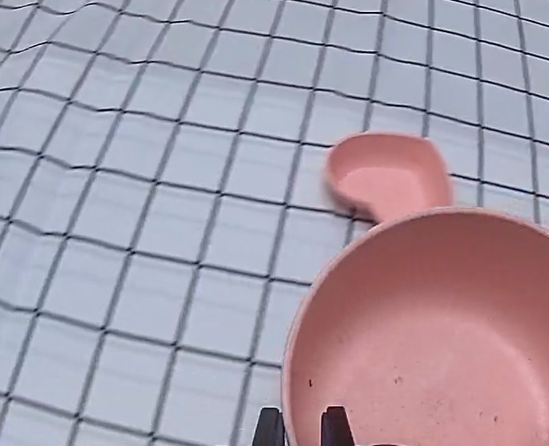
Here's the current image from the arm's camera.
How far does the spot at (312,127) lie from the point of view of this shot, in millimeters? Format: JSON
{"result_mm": 378}
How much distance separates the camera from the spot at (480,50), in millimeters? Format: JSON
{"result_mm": 433}
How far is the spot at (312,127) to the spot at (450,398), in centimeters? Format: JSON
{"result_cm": 23.0}
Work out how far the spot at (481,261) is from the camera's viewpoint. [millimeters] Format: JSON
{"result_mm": 182}
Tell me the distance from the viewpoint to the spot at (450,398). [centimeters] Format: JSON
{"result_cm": 18.4}
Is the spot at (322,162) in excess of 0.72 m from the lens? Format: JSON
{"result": false}
